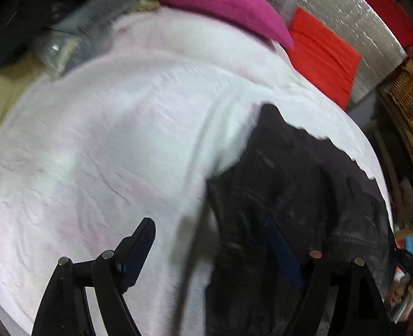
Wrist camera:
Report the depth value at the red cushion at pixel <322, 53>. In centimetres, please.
49.7
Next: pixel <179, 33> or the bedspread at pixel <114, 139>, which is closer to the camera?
bedspread at pixel <114, 139>
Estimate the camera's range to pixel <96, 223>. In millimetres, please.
149
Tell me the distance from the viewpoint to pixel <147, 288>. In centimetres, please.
13.2
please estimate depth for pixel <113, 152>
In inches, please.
7.4
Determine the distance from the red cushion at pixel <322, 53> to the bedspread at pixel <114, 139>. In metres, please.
0.848
